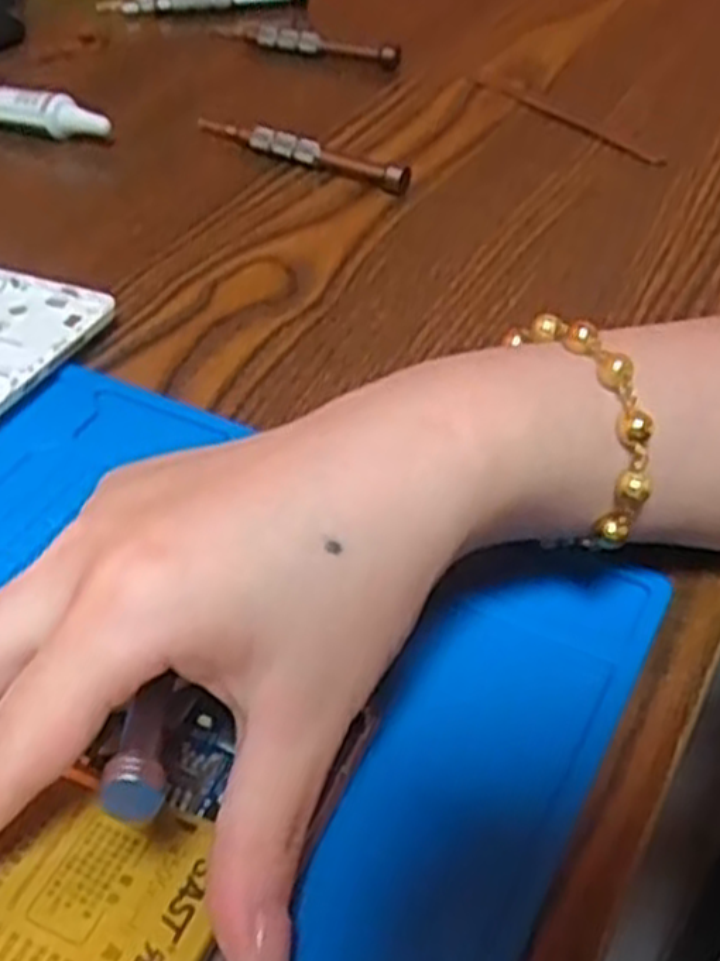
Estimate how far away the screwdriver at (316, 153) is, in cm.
46.8
